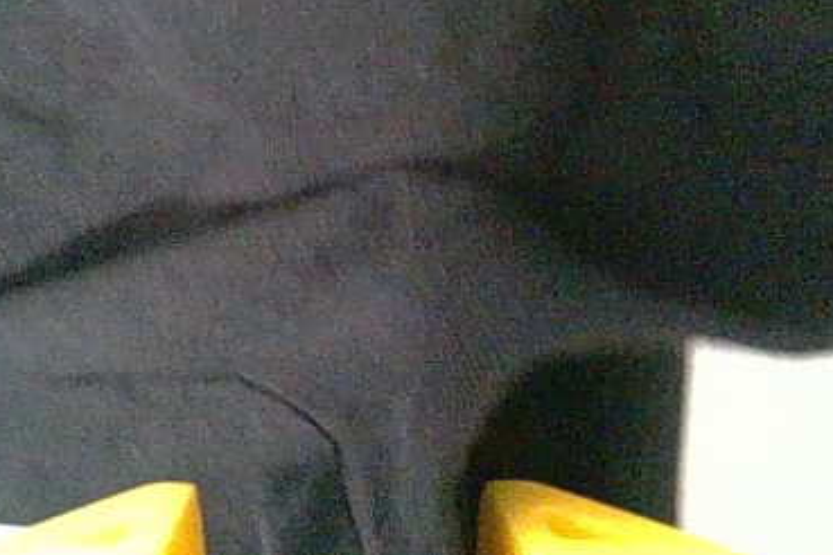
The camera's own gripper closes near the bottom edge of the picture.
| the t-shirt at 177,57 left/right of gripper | left |
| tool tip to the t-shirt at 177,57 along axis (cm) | 4.2 |
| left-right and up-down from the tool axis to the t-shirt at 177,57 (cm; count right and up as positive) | [-2.0, 3.8] |
